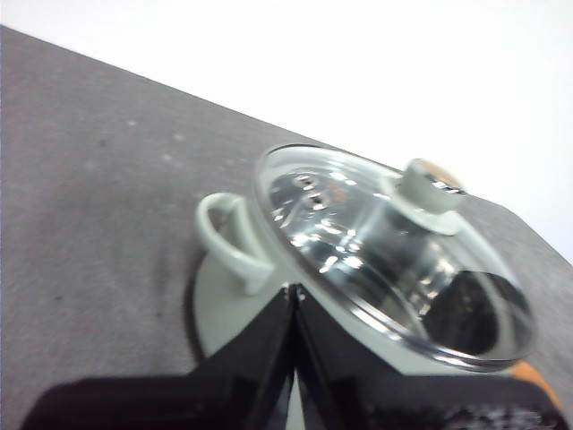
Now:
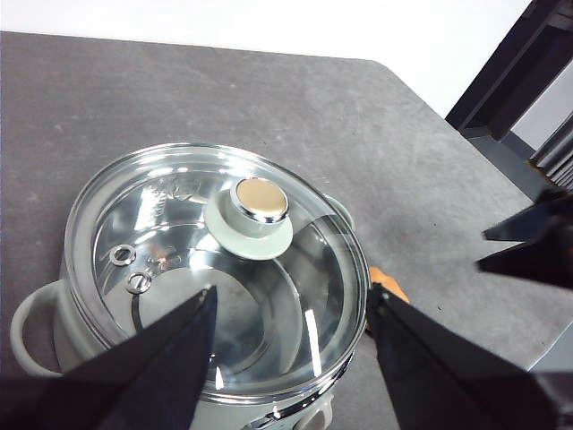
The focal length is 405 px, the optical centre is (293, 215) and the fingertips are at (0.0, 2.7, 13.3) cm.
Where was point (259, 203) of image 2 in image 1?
[440, 176]
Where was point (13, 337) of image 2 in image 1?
[201, 214]
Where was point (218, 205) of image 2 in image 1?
[393, 183]
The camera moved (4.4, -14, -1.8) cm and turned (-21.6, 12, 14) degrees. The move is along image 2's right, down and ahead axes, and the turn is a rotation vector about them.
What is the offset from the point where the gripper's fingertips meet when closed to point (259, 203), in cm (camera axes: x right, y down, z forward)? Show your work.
Same point in image 1: (440, 176)
Lens distortion: small
Without the rotation = (440, 176) rotated by (21.6, -12, -14) degrees = (328, -13)
Parallax in y = -13 - 203 = -216 px
Pixels from centre = -13 - 215 = -228 px
Depth = (focal length · move down - pixels from centre · move ahead) / parallax = (405 · (-14) - (-228) · (-1.8)) / (-216) = (-5670 - 410.4) / (-216) = -6080.4 / (-216) = 28.1 cm
Right of the camera = (x - centre x) · depth / focal length = (259 - 293) · 28.1 / 405 = -2.4 cm
Down from the camera = (y - centre y) · depth / focal length = (203 - 215) · 28.1 / 405 = -0.8 cm
From the fingertips = (right, down, depth) - fingertips = (-2.4, -0.8, 28.1) - (0.0, 2.7, 13.3) = (-2.4, -3.5, 14.8) cm
Between the fingers? no
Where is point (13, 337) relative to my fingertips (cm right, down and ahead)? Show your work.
Same point in image 1: (201, 214)
Lens distortion: small
Without the rotation = (201, 214) rotated by (21.6, -12, -14) degrees = (78, 86)
Parallax in y = 86 - 337 = -251 px
Pixels from centre = 86 - 215 = -129 px
Depth = (focal length · move down - pixels from centre · move ahead) / parallax = (405 · (-14) - (-129) · (-1.8)) / (-251) = (-5670 - 232.2) / (-251) = -5902.2 / (-251) = 23.5 cm
Right of the camera ≈ -16.1 cm
Down from the camera ≈ 7.0 cm
From the fingertips = (right, down, depth) - fingertips = (-16.1, 7.0, 23.5) - (0.0, 2.7, 13.3) = (-16.1, 4.3, 10.2) cm
Between the fingers? no
